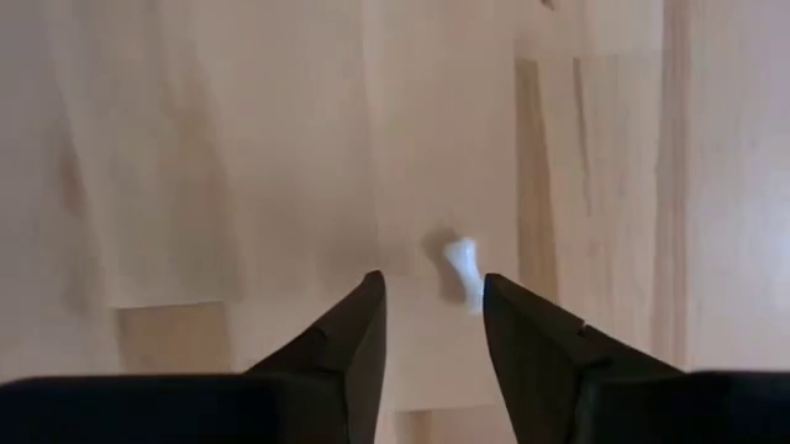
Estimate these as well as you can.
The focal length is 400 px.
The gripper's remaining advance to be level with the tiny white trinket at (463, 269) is 0.02m.
